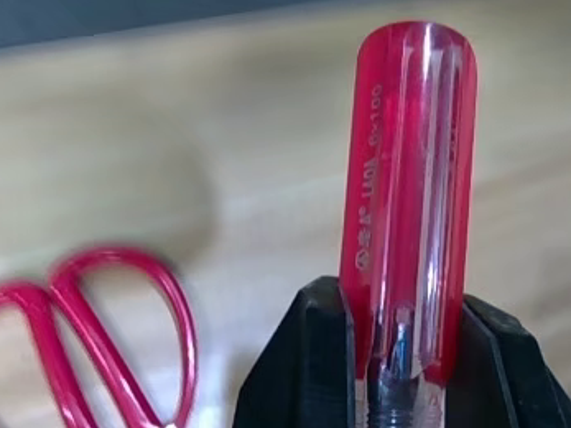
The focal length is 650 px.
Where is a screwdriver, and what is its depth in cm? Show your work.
Location: (420, 242)
Endpoints: (340, 256), (465, 266)
Size in the image = sqrt((465 - 340)^2 + (266 - 256)^2) = 125 px
True size: about 2.4 cm
Distance from the camera = focal length * true size / size in the image = 650 * 2.4 / 125 = 12.5 cm
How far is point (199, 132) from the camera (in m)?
0.315
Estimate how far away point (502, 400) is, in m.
0.095
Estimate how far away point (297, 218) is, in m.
0.305
